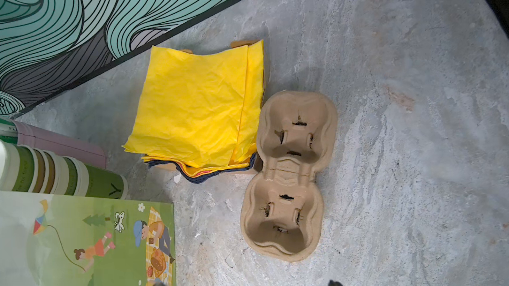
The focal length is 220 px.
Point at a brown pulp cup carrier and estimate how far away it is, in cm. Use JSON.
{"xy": [282, 209], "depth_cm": 32.4}
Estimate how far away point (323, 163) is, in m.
0.281
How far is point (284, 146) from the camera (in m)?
0.338
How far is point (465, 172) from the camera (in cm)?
29.9
